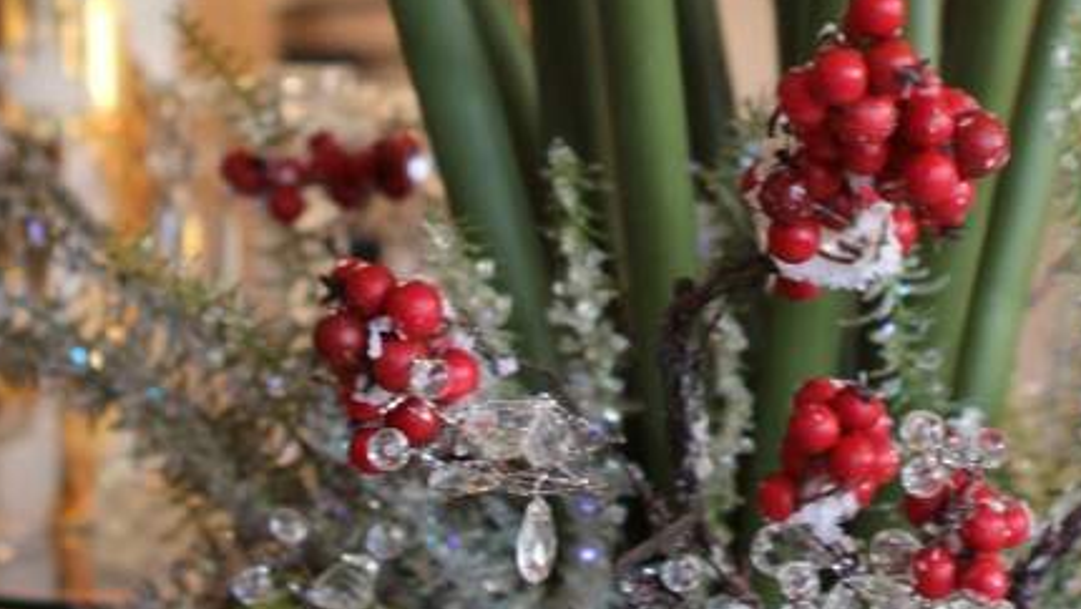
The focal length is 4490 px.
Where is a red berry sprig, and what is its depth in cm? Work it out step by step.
Location: (866, 154)
Opposite edges: (810, 298), (908, 3)
Size in the image = √((908 - 810)² + (298 - 3)²) = 311 px
Real size ≈ 6.7 cm
Depth = focal length × real size / size in the image = 4490 × 6.7 / 311 = 96.7 cm
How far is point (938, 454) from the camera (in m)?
0.990
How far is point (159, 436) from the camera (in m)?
1.151
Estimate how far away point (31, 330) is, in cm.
119.0
